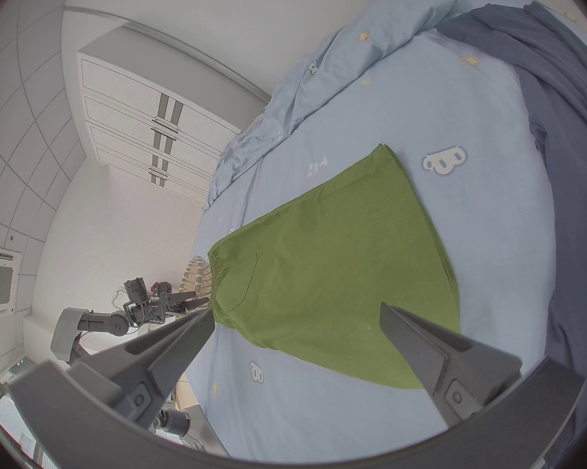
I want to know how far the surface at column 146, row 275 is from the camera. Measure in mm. 2422 millimetres.
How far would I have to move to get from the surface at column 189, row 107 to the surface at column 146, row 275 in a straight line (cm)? 274.2 centimetres.
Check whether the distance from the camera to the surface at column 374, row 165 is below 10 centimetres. No.
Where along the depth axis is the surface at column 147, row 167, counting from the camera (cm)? 160.2 centimetres.
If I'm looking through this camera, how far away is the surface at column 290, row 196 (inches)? 15.1 inches.
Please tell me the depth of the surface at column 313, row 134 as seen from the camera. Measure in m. 0.396 metres.
